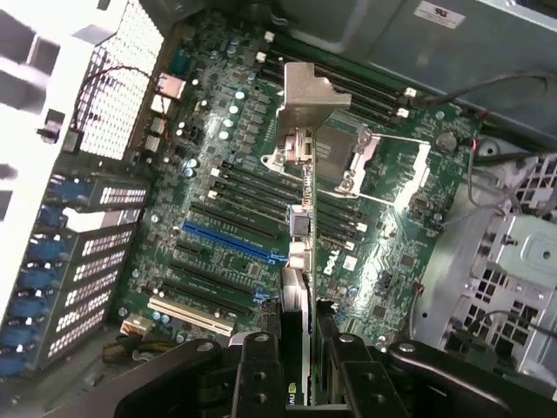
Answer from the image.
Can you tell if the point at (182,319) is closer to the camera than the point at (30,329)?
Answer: No.
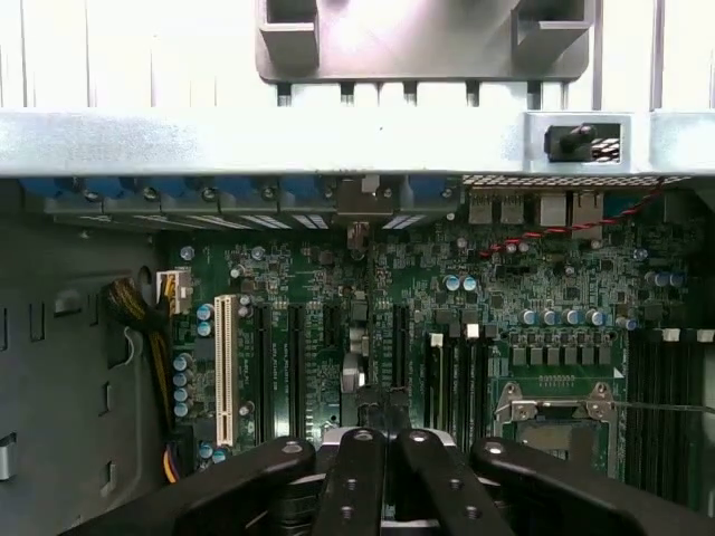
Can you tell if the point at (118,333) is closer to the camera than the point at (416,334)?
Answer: Yes.
